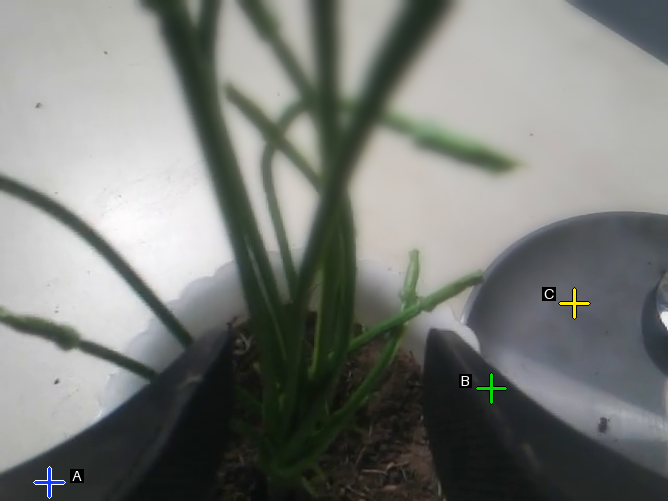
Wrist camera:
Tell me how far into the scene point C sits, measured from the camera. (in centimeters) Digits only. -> 28.3
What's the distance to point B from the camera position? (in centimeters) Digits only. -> 8.9
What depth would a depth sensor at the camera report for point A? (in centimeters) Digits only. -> 6.1
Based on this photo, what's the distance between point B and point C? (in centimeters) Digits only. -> 22.0
